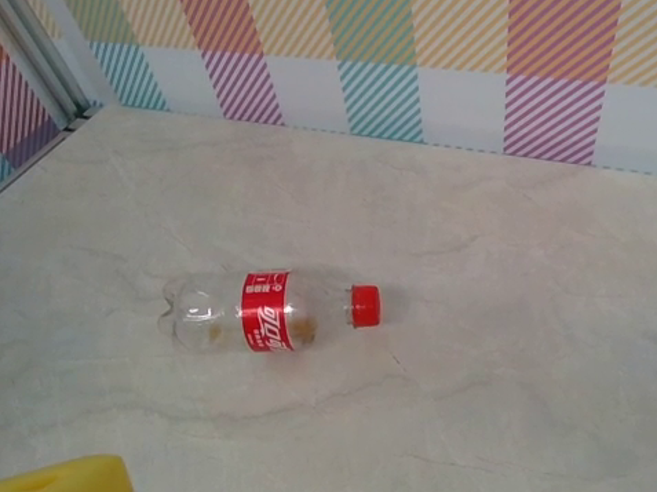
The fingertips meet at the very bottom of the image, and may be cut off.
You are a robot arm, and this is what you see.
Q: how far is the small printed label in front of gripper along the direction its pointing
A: Approx. 263 millimeters
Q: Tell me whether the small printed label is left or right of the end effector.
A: Left
